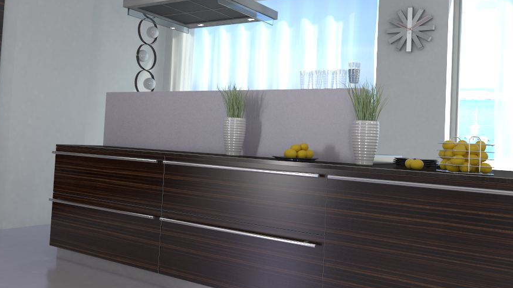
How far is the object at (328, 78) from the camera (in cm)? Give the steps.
Edges: (329, 69), (329, 88)
True size ≈ 11.7 cm
Apparent size = 88 − 69 = 19 px
Focal length ≈ 520 px
Distance = focal length × true size / apparent size = 520 × 11.7 / 19 = 320.2 cm
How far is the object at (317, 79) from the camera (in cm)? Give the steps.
Edges: (316, 70), (316, 88)
True size ≈ 11.7 cm
Apparent size = 88 − 70 = 18 px
Distance = focal length × true size / apparent size = 520 × 11.7 / 18 = 338.0 cm
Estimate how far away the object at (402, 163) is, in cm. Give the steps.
Edges: (393, 163), (438, 164)
True size ≈ 26.7 cm
Apparent size = √((438 − 393)² + (164 − 163)²) = 45 px
Distance = focal length × true size / apparent size = 520 × 26.7 / 45 = 308.5 cm
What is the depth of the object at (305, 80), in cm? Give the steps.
Edges: (305, 70), (305, 88)
True size ≈ 11.7 cm
Apparent size = 88 − 70 = 18 px
Distance = focal length × true size / apparent size = 520 × 11.7 / 18 = 338.0 cm
